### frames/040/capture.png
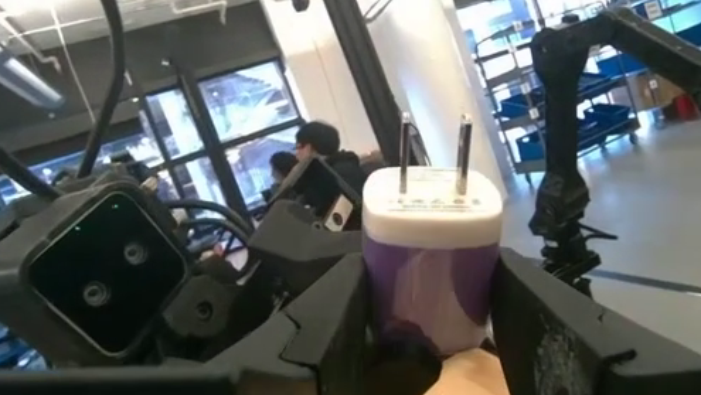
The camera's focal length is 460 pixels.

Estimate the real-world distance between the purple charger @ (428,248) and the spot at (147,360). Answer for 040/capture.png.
around 4.8 inches
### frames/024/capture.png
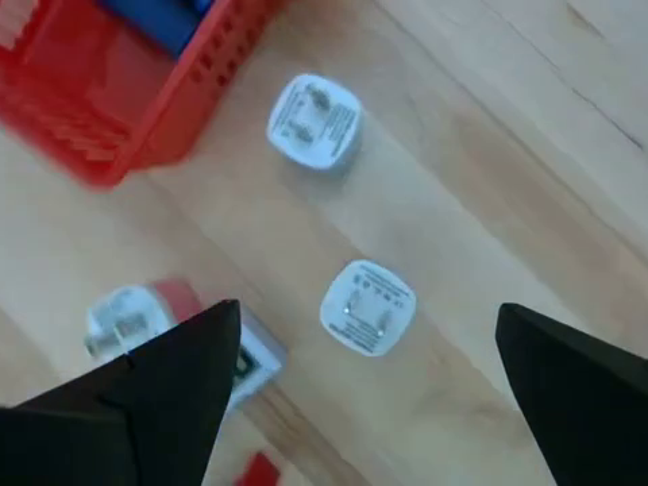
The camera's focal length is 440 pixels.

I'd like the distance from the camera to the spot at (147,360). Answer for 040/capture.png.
around 6.6 inches
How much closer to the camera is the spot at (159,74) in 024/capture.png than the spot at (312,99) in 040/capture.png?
164.4 inches
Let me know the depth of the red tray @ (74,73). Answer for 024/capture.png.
around 7.8 inches
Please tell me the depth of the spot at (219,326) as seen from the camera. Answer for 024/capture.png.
around 3.6 inches
